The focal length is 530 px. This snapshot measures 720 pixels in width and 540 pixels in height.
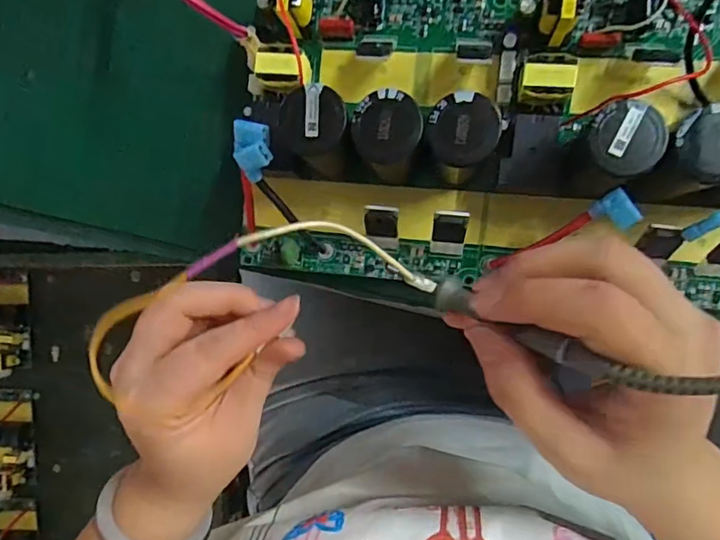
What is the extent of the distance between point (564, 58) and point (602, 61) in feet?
0.105

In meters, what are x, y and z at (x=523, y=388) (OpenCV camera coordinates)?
(0.061, 0.045, 0.197)

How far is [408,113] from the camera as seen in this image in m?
0.218

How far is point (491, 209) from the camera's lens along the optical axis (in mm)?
264

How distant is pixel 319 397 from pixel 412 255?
0.235 metres

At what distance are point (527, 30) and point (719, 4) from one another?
0.085 meters

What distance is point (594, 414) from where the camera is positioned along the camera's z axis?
19.7cm

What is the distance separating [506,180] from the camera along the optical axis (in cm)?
24.5

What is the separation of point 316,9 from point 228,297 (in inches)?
5.95

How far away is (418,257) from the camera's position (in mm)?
269

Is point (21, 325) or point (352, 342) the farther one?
point (21, 325)

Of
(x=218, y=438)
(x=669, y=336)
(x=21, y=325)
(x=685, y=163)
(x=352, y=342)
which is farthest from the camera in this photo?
(x=21, y=325)

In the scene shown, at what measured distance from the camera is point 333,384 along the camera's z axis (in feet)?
1.521

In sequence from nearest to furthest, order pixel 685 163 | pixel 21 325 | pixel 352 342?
pixel 685 163, pixel 352 342, pixel 21 325

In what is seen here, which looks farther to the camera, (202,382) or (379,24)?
(379,24)

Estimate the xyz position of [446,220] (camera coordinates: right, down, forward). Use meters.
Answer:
(0.039, -0.022, 0.241)

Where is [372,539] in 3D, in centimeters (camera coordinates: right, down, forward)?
(0.6, 12.2, 23.2)

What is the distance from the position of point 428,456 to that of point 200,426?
155 mm

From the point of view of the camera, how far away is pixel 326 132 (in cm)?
22.3

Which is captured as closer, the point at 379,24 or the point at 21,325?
the point at 379,24

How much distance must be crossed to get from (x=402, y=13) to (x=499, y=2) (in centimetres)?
4.6

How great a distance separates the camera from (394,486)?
0.322 m

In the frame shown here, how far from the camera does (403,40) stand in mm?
270
